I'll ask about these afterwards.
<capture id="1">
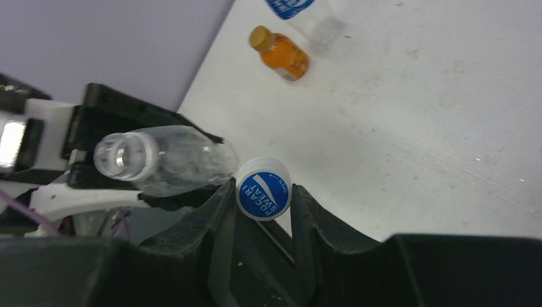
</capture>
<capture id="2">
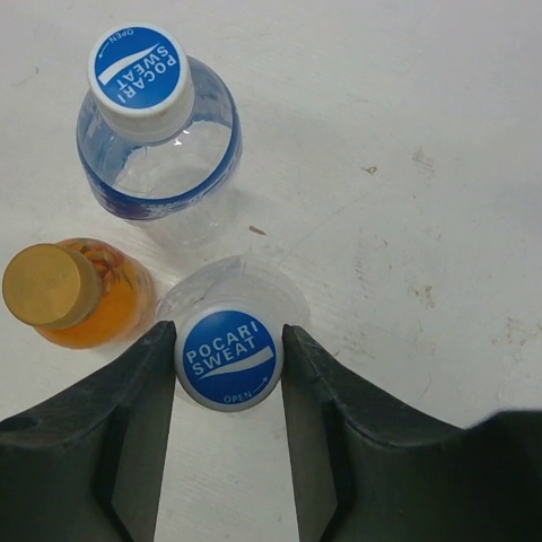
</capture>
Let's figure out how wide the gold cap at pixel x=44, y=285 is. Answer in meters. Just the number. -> 0.044
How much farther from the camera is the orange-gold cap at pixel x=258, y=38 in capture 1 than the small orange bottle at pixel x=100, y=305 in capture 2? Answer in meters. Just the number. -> 0.212
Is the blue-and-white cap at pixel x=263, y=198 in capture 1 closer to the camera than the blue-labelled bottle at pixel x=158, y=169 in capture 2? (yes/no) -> Yes.
